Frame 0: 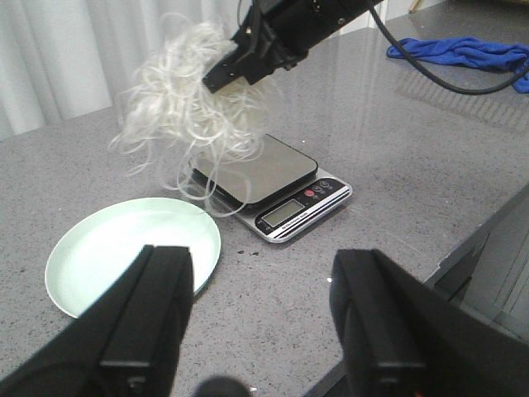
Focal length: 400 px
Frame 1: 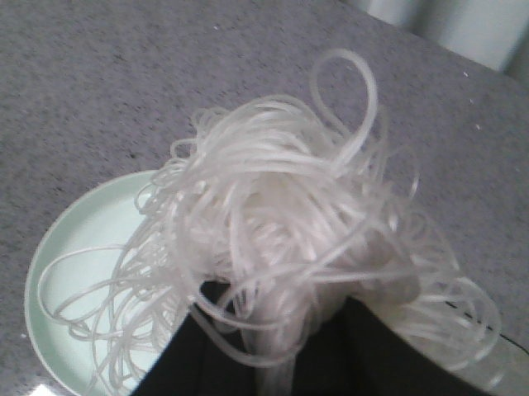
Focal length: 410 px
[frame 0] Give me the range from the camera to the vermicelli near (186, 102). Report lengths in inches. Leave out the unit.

14.4

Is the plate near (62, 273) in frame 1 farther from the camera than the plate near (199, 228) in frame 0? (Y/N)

N

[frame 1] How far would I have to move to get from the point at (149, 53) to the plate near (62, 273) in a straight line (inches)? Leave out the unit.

10.5

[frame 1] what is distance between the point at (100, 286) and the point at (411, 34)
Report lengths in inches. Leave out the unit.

17.7

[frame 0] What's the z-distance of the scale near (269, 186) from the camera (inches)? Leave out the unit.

20.1

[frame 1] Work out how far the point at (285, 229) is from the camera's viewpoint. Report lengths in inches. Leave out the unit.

4.3

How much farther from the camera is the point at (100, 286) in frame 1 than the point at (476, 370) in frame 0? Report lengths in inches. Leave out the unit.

9.3

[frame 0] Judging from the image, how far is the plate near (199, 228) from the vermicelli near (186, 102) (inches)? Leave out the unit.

6.8

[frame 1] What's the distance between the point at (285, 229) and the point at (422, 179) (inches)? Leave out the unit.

12.5

